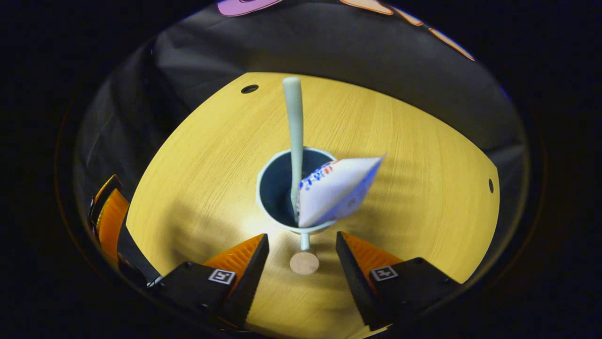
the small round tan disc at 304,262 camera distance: 3.8 in.
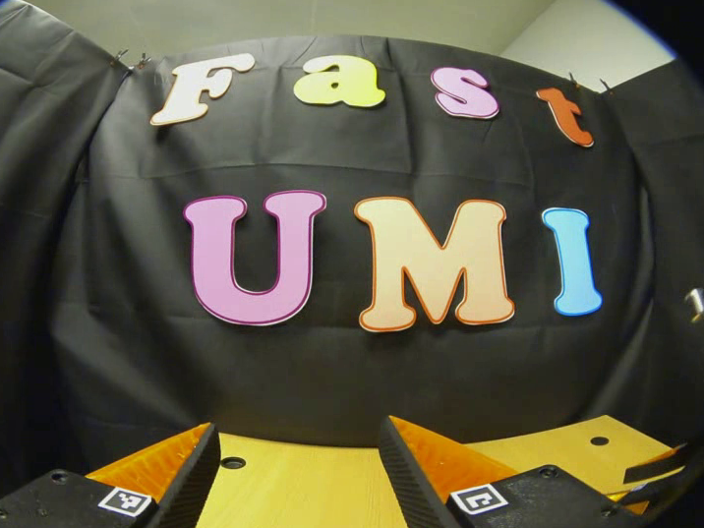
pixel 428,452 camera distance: 4.1 in.
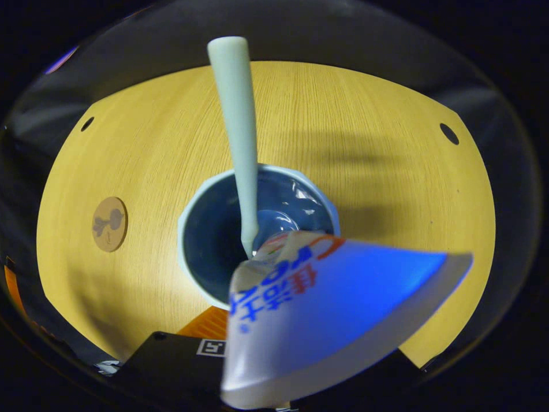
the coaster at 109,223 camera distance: 6.8 in.
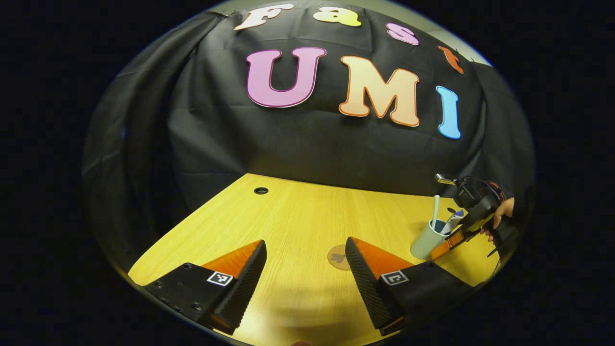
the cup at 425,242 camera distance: 9.6 in.
